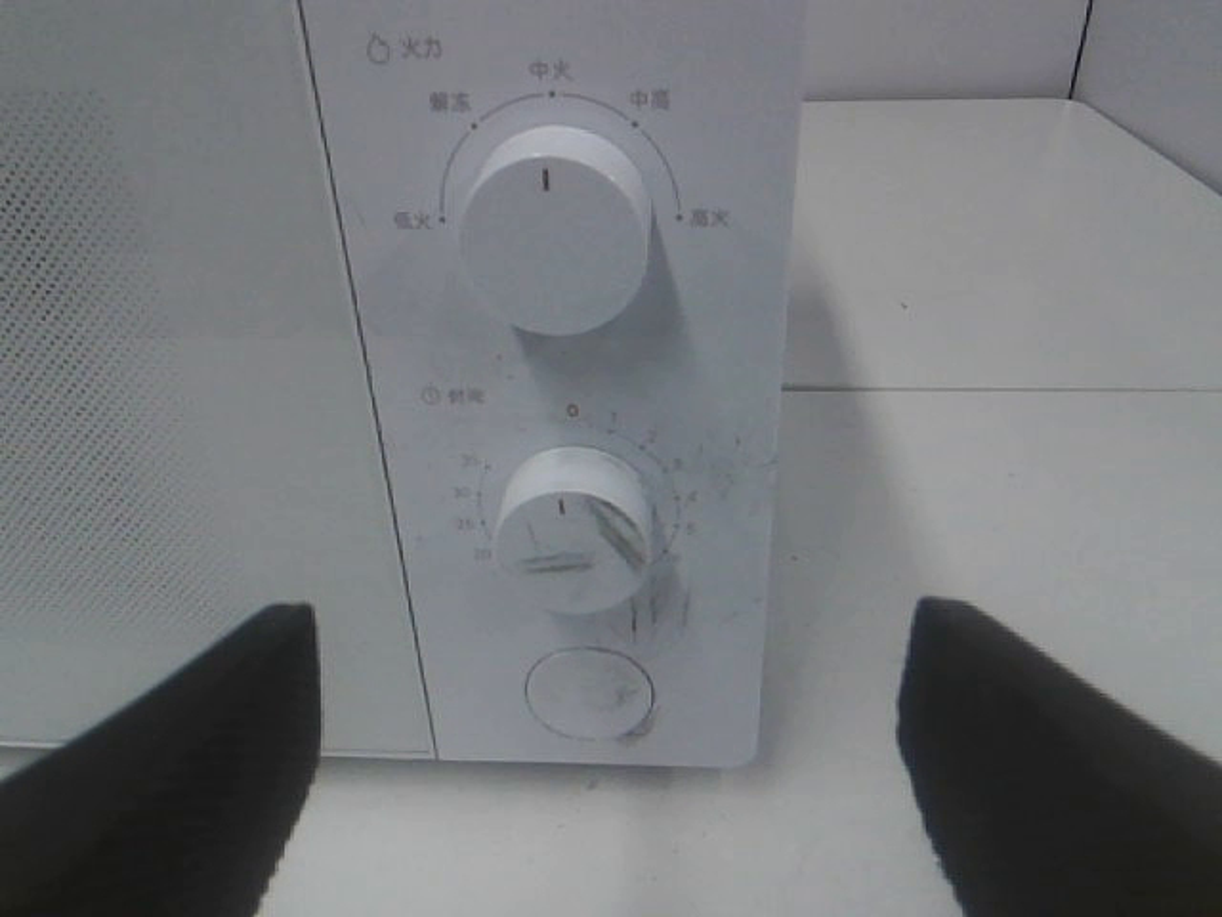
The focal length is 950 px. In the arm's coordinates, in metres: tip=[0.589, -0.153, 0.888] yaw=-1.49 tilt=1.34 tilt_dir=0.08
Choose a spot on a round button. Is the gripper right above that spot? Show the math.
Round button: at (587, 694)
Going straight down, the gripper lands: below the image
Offset right in the image ≈ -0.003 m
Offset up in the image ≈ 0.093 m
Image right, in the arm's axes = (cos(yaw), sin(yaw)) = (cos(-1.49), sin(-1.49)) = (0.081, -0.997)
Image up, in the arm's axes = (-sin(yaw), cos(yaw)) = (0.997, 0.081)
Move = offset right × image right + offset up × image up = -0.003 × (0.081, -0.997) + 0.093 × (0.997, 0.081) = (0.092, 0.011) m
New position = tip + move = (0.589, -0.153) + (0.092, 0.011) = (0.681, -0.142) m
Distance to move = √(0.092² + 0.011²) = 0.093 m
Lined up (within 0.02 m)? 0.093 ≥ 0.02, so no
